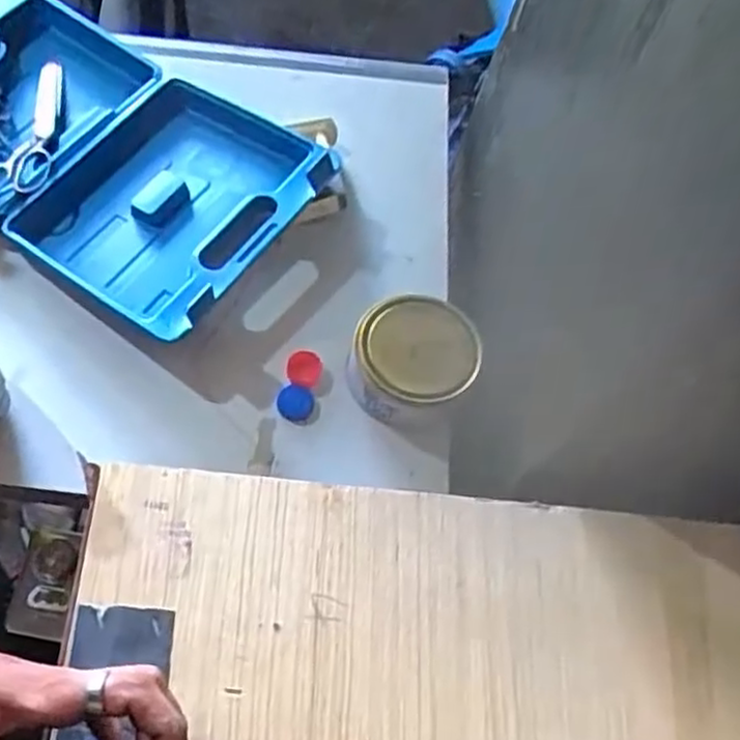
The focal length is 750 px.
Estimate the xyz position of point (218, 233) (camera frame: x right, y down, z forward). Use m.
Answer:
(-0.134, -0.117, 0.651)

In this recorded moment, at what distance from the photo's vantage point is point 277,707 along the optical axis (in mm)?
437

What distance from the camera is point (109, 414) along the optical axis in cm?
62.0

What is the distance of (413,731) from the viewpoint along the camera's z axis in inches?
17.50

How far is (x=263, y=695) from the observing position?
1.437 feet

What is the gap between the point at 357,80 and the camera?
0.822m

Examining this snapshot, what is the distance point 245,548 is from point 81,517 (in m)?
0.899

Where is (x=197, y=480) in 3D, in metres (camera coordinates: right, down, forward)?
(-0.119, 0.076, 0.495)

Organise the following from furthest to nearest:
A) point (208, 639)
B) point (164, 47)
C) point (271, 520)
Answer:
1. point (164, 47)
2. point (271, 520)
3. point (208, 639)

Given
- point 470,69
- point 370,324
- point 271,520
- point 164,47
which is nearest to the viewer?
point 271,520

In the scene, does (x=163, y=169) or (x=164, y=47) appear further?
(x=164, y=47)

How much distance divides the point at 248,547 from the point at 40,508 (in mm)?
906

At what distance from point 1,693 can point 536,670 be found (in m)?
0.313

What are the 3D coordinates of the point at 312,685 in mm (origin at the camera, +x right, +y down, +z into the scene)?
(-36, 195, 448)

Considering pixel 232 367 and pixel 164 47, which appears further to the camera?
pixel 164 47

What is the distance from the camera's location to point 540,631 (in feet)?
1.572

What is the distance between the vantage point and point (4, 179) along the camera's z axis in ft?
2.185

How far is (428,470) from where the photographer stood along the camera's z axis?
2.076ft

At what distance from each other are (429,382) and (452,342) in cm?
4.1

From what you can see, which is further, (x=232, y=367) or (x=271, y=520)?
(x=232, y=367)

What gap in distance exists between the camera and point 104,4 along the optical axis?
1.110m

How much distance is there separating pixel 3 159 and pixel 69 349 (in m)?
0.219

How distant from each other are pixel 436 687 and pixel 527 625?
0.227 feet
